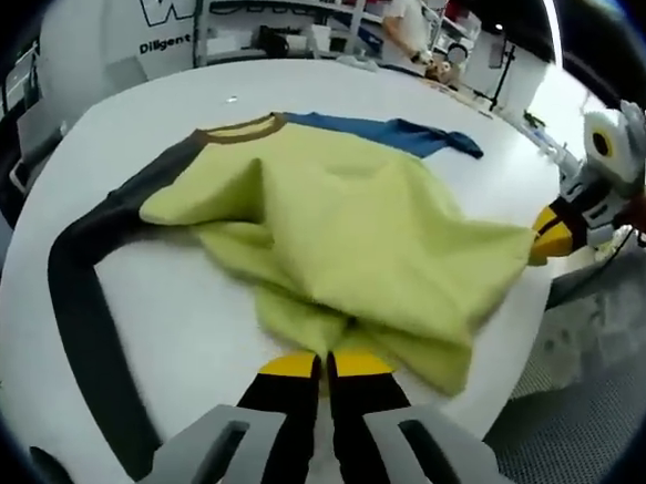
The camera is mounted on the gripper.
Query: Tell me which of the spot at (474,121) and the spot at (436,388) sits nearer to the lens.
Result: the spot at (436,388)
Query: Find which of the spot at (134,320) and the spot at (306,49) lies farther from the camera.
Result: the spot at (306,49)
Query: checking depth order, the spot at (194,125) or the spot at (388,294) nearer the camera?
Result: the spot at (388,294)
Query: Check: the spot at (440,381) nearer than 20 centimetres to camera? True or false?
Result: true
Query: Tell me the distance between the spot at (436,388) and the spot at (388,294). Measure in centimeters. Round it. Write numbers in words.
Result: eight centimetres
